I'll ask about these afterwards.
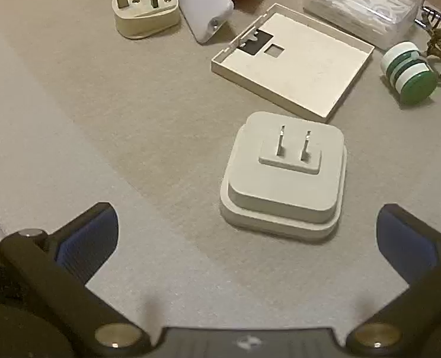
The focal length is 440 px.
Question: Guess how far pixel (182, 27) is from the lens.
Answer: Looks like 32.5 cm.

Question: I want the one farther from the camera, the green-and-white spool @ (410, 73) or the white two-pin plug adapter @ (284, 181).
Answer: The farther one is the green-and-white spool.

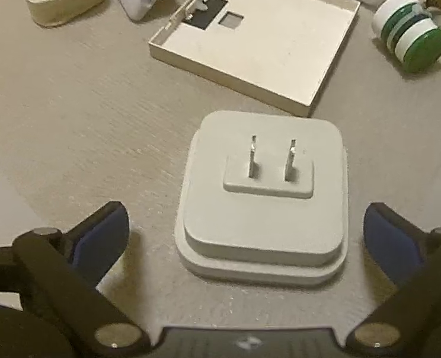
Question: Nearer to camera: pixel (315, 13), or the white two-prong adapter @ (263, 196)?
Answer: The white two-prong adapter @ (263, 196).

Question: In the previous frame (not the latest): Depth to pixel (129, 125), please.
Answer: Roughly 27.4 cm.

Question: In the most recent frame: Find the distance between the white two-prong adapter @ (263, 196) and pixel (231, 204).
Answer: Estimated: 1.1 cm.

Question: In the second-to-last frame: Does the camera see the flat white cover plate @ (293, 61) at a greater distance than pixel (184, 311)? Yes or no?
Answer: Yes.

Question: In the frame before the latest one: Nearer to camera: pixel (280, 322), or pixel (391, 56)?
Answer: Pixel (280, 322) is nearer the lens.

